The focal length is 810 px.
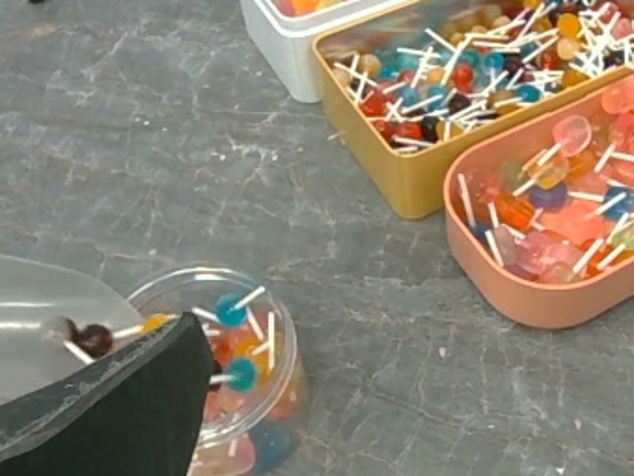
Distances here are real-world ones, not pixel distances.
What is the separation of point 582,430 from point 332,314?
0.136 m

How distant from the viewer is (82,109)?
0.537 metres

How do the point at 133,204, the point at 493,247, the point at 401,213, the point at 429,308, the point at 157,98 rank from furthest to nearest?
the point at 157,98
the point at 133,204
the point at 401,213
the point at 429,308
the point at 493,247

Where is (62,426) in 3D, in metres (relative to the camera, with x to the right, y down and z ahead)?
(-0.029, 0.022, 0.099)

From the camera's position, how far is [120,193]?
48.6 cm

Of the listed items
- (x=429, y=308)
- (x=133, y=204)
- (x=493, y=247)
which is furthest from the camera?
(x=133, y=204)

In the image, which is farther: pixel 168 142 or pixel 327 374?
pixel 168 142

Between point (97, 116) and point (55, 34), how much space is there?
98mm

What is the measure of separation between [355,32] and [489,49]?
84 mm

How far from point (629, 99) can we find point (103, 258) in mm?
299

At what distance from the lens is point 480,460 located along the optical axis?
1.156 ft

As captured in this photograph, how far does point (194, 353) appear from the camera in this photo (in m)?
0.147

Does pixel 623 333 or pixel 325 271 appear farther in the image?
pixel 325 271

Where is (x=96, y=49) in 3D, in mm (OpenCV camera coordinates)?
(-146, -128, 575)

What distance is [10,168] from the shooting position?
1.679ft

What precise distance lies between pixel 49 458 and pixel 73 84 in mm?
490

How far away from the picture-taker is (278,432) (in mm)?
349

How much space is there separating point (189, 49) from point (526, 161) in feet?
0.836

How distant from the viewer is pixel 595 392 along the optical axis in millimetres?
362

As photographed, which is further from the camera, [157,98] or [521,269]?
[157,98]

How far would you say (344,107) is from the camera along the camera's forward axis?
452mm

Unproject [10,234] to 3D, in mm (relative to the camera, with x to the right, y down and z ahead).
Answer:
(-167, -2, 479)

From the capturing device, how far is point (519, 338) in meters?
0.386
